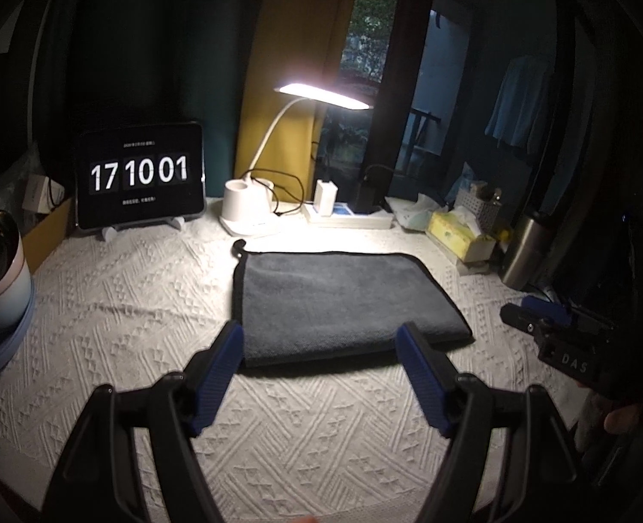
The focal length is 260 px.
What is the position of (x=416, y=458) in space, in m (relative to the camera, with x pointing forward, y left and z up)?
(0.173, -0.085, -0.175)

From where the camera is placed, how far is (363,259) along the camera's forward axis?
417 mm

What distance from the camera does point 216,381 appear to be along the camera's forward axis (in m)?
0.08

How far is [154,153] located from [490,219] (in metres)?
0.75

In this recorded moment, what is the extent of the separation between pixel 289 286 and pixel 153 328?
0.565ft

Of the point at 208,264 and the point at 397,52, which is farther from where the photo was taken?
the point at 397,52

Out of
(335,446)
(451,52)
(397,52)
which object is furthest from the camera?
(451,52)

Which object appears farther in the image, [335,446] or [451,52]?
[451,52]

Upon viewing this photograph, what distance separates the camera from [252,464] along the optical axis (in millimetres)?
153

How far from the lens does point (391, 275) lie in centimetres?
38.7

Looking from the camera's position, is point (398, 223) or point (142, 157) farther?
point (398, 223)

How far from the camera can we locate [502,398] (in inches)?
2.51

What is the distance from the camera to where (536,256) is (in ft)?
1.27

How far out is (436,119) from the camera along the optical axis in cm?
205.7

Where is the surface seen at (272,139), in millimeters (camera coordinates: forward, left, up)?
(436, 88, 221)

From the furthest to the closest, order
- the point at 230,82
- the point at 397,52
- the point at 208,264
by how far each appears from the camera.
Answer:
the point at 397,52, the point at 230,82, the point at 208,264

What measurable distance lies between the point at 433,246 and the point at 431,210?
97 millimetres

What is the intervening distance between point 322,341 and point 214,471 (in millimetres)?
158

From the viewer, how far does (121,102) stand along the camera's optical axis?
31.3 cm

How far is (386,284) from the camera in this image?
1.213 feet

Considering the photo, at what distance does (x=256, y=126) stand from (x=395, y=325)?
0.40 m

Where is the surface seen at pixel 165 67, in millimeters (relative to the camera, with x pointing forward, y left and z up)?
(311, 280, 349)

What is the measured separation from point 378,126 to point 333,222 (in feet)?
1.04
